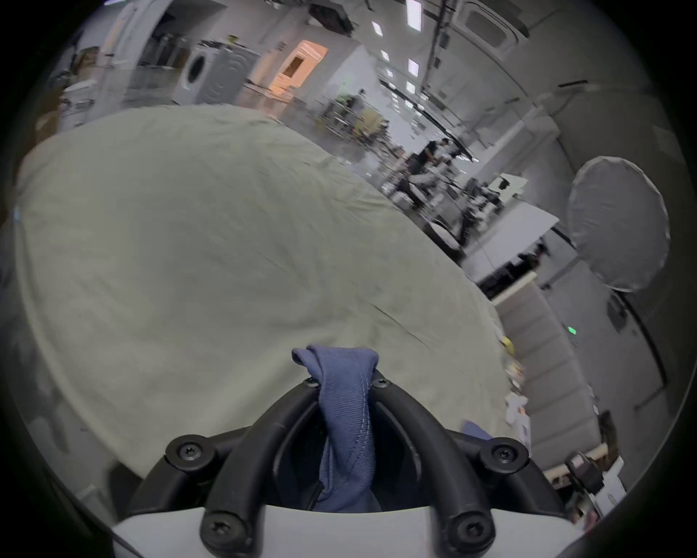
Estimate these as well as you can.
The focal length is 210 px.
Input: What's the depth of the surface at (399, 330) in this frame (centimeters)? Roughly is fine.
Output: 39 cm
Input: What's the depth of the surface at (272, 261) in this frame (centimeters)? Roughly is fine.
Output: 29 cm
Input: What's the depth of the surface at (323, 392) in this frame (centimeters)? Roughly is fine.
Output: 8 cm
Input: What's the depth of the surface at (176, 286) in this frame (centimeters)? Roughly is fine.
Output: 18 cm
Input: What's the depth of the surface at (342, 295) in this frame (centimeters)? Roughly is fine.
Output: 35 cm
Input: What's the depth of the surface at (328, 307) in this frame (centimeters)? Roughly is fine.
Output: 31 cm
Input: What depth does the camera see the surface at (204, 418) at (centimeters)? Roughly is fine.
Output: 13 cm
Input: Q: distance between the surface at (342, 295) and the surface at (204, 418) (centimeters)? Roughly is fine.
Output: 27 cm
